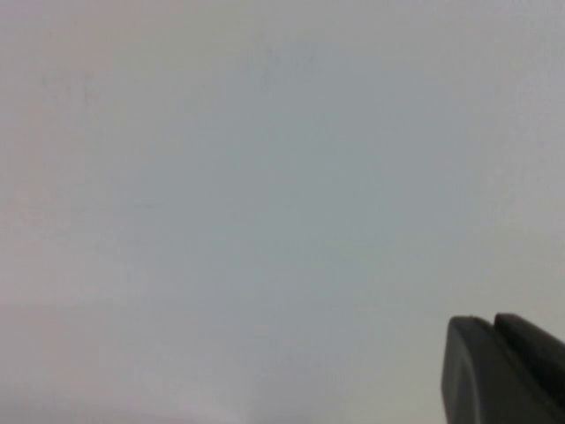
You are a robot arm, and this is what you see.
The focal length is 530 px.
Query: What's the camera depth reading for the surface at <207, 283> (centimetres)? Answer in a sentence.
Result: Along the camera's viewing axis, the surface at <207, 283> is 33.5 cm out.
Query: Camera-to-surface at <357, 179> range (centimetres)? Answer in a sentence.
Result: Seen from the camera, the surface at <357, 179> lies at a depth of 31.1 cm.
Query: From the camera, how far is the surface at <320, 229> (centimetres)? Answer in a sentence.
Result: Relative to the camera, the surface at <320, 229> sits at a depth of 31.9 cm.
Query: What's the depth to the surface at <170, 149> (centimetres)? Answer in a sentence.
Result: From where the picture was taken, the surface at <170, 149> is about 31.7 cm away.
